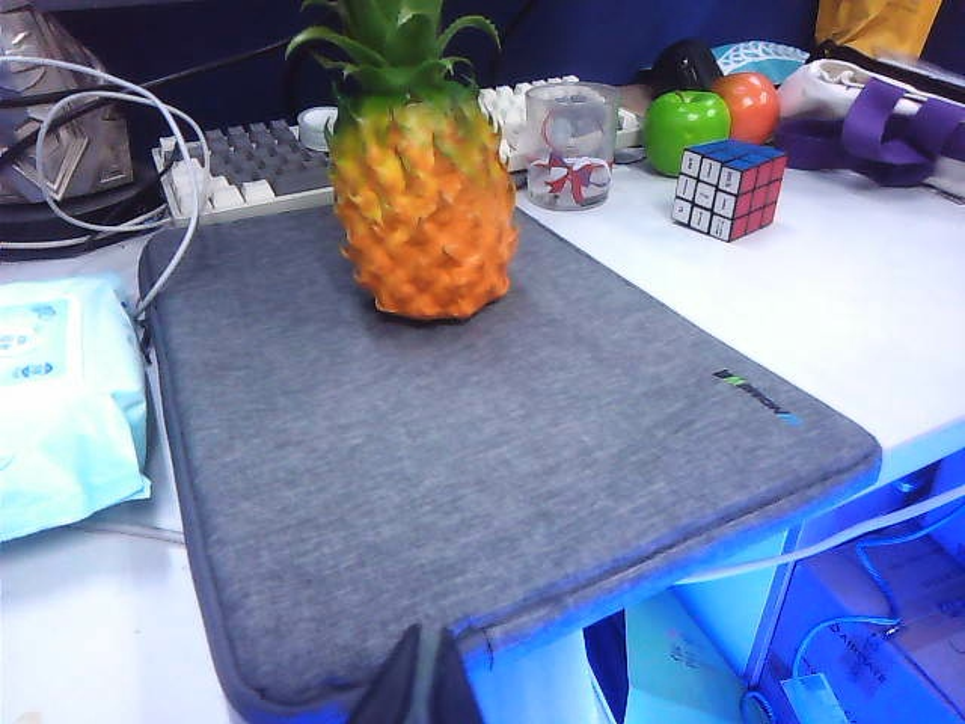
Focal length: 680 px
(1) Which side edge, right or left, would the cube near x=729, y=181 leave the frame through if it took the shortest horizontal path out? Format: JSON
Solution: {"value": "right"}
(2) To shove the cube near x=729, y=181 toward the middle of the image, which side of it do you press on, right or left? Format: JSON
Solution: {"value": "right"}
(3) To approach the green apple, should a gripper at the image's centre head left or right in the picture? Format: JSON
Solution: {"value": "right"}
